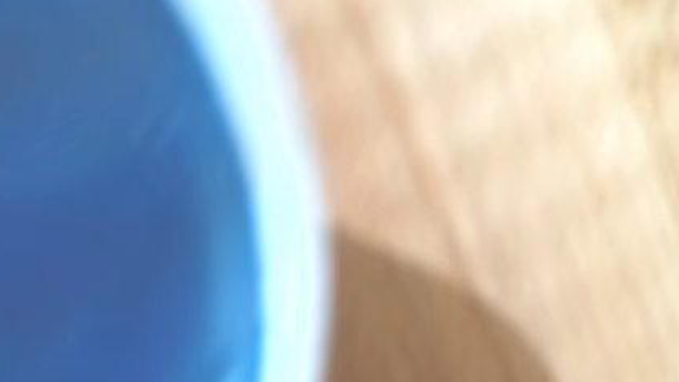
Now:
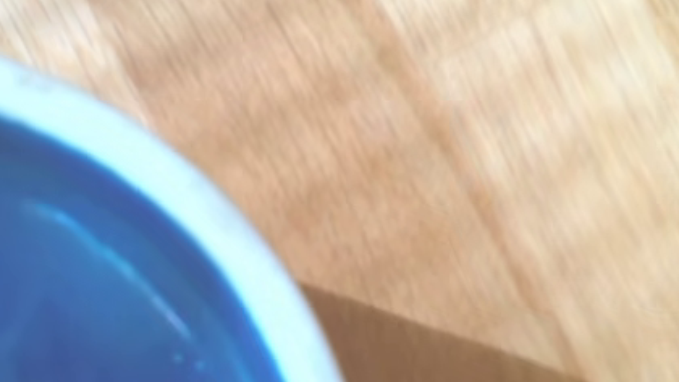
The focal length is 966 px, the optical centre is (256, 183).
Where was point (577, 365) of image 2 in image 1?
[464, 266]
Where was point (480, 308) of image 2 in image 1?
[378, 200]
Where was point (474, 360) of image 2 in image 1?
[367, 251]
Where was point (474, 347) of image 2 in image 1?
[368, 238]
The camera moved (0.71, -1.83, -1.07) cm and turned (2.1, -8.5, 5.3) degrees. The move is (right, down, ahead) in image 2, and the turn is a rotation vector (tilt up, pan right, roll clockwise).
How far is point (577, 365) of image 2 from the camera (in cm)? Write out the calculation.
Same point in image 1: (464, 266)
Lens distortion: small
Without the rotation = (464, 266) rotated by (-2.1, 8.5, -5.3) degrees = (630, 279)
Disparity in y = 279 - 365 = -86 px
Pixels from centre = 279 - 183 = 96 px
Depth = (focal length · move down - pixels from centre · move ahead) / disparity = (966 · (-1.83) - 96 · (-1.07)) / (-86) = (-1767.78 - (-102.72)) / (-86) = -1665.06 / (-86) = 19.4 cm
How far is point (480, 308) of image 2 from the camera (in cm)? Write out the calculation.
Same point in image 1: (378, 200)
Lens distortion: small
Without the rotation = (378, 200) rotated by (-2.1, 8.5, -5.3) degrees = (530, 218)
Disparity in y = 218 - 308 = -90 px
Pixels from centre = 218 - 183 = 35 px
Depth = (focal length · move down - pixels from centre · move ahead) / disparity = (966 · (-1.83) - 35 · (-1.07)) / (-90) = (-1767.78 - (-37.45)) / (-90) = -1730.33 / (-90) = 19.2 cm
